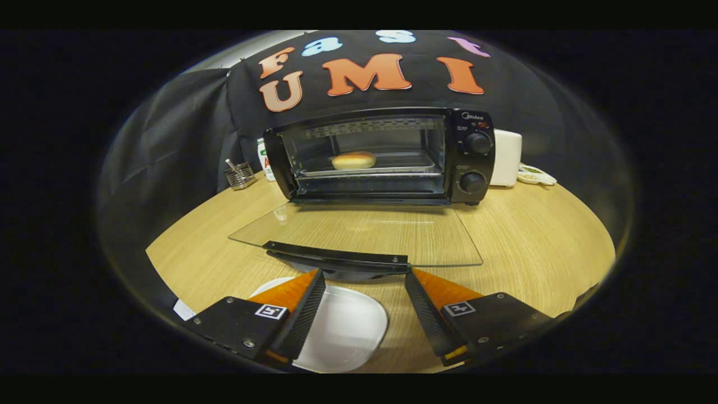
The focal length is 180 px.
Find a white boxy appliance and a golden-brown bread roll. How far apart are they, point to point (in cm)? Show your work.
White boxy appliance: at (506, 157), depth ≈ 26.6 cm
Golden-brown bread roll: at (354, 161), depth ≈ 30.3 cm
Difference in the image plane ≈ 30.7 cm
Depth difference = 30.3 - 26.6 = 3.7 cm
Distance = sqrt(difference in the image plane^2 + depth difference^2) = sqrt(30.7^2 + 3.7^2) = 30.9 cm
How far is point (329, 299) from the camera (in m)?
0.16
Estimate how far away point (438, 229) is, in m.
0.25
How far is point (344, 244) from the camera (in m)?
0.25
